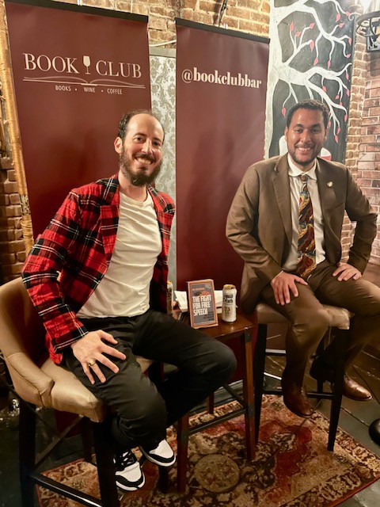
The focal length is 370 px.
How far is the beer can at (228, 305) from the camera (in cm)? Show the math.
Edge pixels: (229, 284), (229, 323)
Actual size ~ 19.2 cm
Size in pixels = 323 - 284 = 39 px
Depth = focal length * actual size / size in pixels = 370 * 19.2 / 39 = 182.2 cm
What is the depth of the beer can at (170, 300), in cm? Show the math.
Edge pixels: (170, 281), (170, 315)
Actual size ~ 16.9 cm
Size in pixels = 315 - 281 = 34 px
Depth = focal length * actual size / size in pixels = 370 * 16.9 / 34 = 183.9 cm
